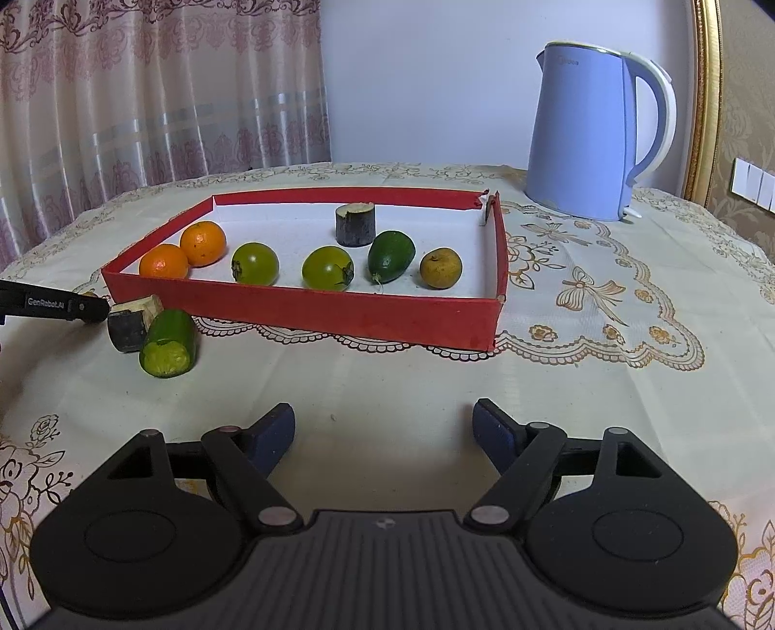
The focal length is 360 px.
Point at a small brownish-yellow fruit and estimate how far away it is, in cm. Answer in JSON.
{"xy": [441, 268], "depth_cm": 23.4}
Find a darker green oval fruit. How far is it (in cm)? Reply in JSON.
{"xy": [390, 256], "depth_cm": 24.7}
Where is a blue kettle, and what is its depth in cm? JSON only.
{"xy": [589, 141], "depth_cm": 34.4}
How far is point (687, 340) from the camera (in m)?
0.195
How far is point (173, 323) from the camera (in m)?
0.183
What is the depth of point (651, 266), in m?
0.283
